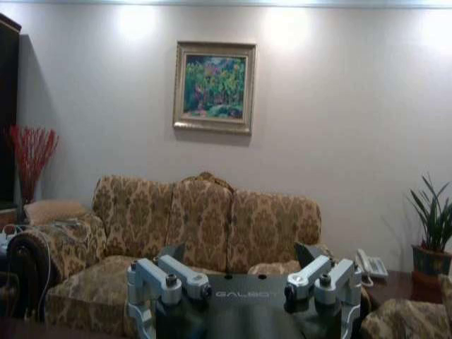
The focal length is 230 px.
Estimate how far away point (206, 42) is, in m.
2.221
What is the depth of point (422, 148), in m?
2.055
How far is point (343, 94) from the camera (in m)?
2.122
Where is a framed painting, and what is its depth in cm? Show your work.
Location: (214, 86)
Endpoints: (175, 86), (253, 90)
Size in pixels = sqrt((253 - 175)^2 + (90 - 86)^2) = 78 px
Real size: about 77.1 cm
Distance from the camera = focal length * real size / size in pixels = 230 * 77.1 / 78 = 227.3 cm
